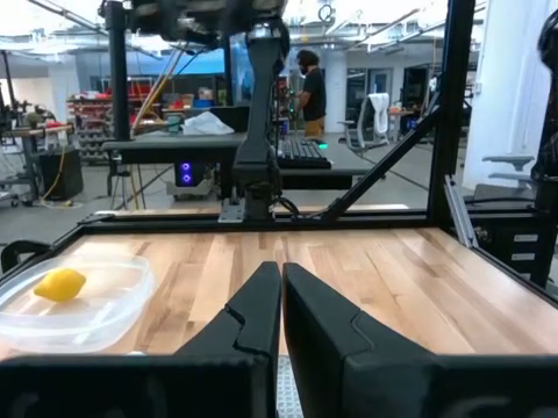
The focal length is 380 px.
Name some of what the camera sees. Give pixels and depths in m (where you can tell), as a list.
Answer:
- tupperware (93,312)
- lemon (58,285): 0.493 m

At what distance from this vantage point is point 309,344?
0.075m

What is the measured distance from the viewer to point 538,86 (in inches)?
132.86

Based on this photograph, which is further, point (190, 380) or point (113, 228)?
point (113, 228)

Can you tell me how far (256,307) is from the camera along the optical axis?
0.248 feet

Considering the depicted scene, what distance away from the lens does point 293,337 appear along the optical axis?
8.8 centimetres

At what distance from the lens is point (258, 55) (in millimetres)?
722

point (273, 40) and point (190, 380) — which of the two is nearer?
point (190, 380)

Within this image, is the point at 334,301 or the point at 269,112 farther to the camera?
the point at 269,112

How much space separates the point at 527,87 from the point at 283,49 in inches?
135.71

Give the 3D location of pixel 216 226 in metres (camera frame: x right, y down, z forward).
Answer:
(-0.138, 0.040, 0.823)

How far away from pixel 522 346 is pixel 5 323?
0.622 meters

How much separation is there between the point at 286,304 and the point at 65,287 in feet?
1.679

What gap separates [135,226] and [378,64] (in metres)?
4.615

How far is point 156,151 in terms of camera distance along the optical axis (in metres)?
1.108

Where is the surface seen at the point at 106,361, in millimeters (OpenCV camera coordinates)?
(-16, 14, 34)

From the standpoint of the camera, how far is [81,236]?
30.71 inches

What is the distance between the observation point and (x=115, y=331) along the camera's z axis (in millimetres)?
447
